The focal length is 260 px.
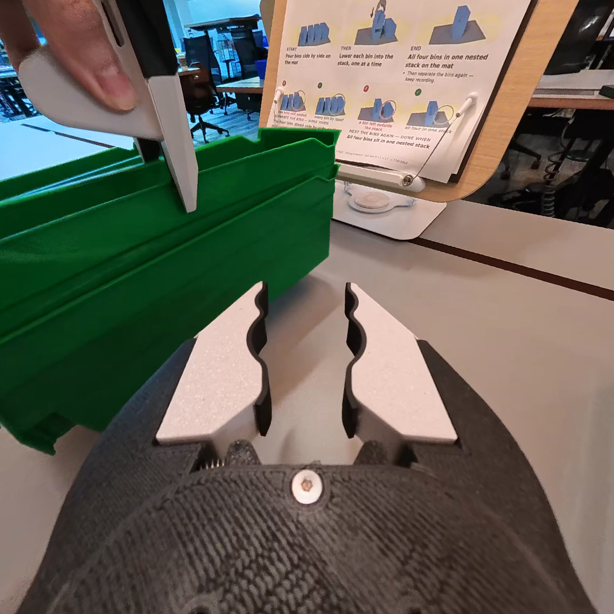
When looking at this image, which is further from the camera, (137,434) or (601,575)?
(601,575)

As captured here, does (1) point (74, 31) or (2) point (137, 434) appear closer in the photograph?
(2) point (137, 434)

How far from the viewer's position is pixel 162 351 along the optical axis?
18.4cm

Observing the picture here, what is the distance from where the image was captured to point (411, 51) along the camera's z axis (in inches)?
10.94

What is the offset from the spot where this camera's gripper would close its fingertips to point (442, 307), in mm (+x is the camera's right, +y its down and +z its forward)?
(156, 15, 144)

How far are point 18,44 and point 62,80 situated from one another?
0.052 metres

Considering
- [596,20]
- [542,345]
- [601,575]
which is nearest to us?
[601,575]

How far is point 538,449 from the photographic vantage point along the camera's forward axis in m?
0.193

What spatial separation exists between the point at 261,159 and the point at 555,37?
0.280 meters

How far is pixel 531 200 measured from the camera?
166.8cm

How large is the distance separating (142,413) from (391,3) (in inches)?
17.06

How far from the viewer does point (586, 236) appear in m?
0.371

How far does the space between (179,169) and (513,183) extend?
9.126ft

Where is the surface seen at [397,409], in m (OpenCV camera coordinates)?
(0.024, 0.027, 0.068)

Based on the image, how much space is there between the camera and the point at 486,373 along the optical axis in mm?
238

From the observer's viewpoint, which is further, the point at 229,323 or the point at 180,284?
the point at 180,284

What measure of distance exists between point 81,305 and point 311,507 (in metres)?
0.151

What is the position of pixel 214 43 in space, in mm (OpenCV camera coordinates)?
(-1484, -4215, 4128)

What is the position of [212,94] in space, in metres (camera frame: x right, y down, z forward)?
(-1.179, -2.651, 3.214)

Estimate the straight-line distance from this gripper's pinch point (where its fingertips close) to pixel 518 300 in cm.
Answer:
28.3

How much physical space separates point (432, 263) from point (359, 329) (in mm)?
302

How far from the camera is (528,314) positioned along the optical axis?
0.281 m

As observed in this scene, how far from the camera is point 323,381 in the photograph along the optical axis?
0.796ft

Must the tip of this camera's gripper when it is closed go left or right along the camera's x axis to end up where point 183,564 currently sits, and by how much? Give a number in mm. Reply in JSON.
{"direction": "left", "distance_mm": 19}

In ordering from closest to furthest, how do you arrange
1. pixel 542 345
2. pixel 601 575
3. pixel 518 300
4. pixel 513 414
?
pixel 601 575 → pixel 513 414 → pixel 542 345 → pixel 518 300

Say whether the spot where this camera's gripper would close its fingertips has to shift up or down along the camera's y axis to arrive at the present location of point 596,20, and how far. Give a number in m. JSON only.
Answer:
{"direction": "up", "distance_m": 1.770}

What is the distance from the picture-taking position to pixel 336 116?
0.336 meters
